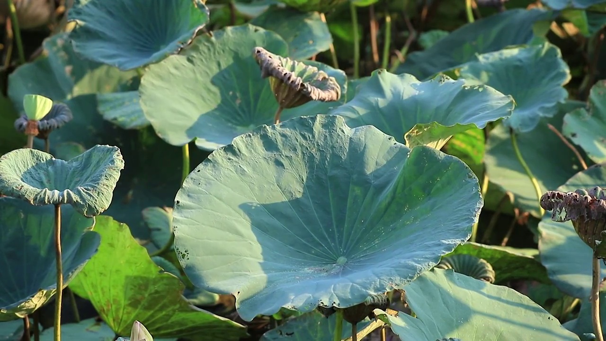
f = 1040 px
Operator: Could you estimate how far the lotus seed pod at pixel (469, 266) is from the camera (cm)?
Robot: 173.5
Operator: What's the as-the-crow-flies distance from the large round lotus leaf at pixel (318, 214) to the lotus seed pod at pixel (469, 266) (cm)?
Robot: 32.0
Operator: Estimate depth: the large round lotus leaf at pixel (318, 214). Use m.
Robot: 1.566
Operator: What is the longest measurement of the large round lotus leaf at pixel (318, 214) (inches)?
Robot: 17.9
